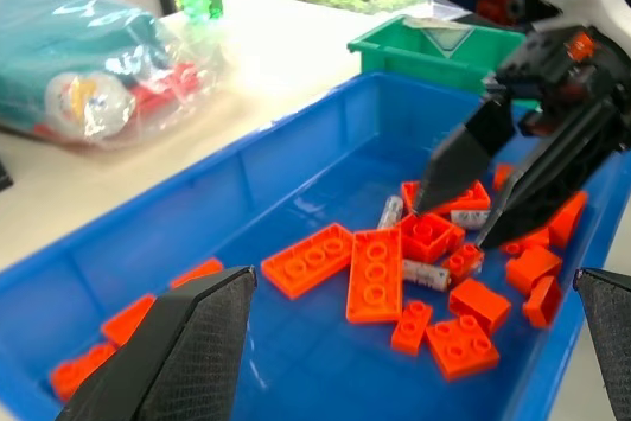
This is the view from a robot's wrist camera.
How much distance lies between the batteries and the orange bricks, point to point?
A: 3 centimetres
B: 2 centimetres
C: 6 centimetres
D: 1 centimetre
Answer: A
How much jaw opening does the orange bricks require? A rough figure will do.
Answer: 3 centimetres
